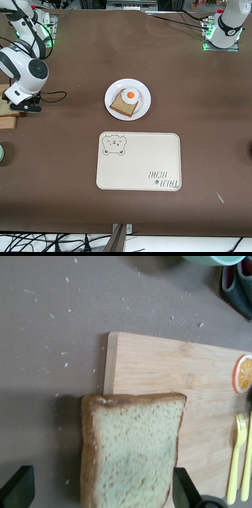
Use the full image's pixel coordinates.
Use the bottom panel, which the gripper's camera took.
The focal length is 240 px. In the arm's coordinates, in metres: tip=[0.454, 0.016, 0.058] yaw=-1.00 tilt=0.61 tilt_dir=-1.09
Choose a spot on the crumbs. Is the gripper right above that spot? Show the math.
Crumbs: at (66, 365)
Going straight down, the gripper lands at: (67, 442)
Error right in the image ≈ 0.001 m
Error up in the image ≈ 0.070 m
Image right, in the arm's axes = (cos(yaw), sin(yaw)) = (cos(-1.00), sin(-1.00)) = (0.540, -0.841)
Image up, in the arm's axes = (-sin(yaw), cos(yaw)) = (0.841, 0.540)
Move = error right · image right + error up · image up = 0.001 · (0.540, -0.841) + 0.070 · (0.841, 0.540) = (0.059, 0.037) m
New position = tip + move = (0.454, 0.016) + (0.059, 0.037) = (0.513, 0.053) m
Length of the move = √(0.059² + 0.037²) = 0.070 m
Lined up (within 0.02 m)? 0.070 ≥ 0.02, so no
